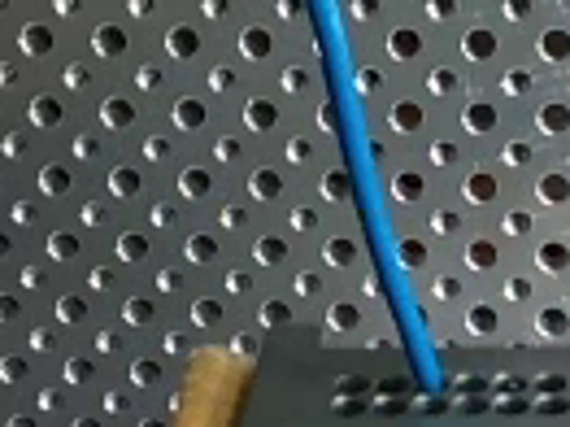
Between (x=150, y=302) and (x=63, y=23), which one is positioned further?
(x=150, y=302)

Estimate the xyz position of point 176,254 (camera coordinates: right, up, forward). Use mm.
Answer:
(-30, -12, 376)

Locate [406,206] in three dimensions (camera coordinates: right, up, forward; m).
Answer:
(0.033, 0.002, 0.357)

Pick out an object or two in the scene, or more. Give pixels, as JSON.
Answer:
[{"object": "blue cable", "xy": [345, 102]}]

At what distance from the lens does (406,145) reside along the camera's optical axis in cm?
35.1

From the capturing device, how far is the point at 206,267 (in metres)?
0.38

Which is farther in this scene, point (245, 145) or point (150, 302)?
point (150, 302)

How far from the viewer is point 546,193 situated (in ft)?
1.16

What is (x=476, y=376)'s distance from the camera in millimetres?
114

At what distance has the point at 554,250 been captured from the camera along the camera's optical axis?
1.185ft

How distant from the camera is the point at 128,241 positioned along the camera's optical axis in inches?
15.04

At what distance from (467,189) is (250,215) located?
0.200ft

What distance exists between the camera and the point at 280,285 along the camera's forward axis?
0.37 meters

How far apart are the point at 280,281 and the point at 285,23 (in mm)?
74

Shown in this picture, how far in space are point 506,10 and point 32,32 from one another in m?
0.13

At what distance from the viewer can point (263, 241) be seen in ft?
1.22

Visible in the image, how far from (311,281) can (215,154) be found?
0.05 meters
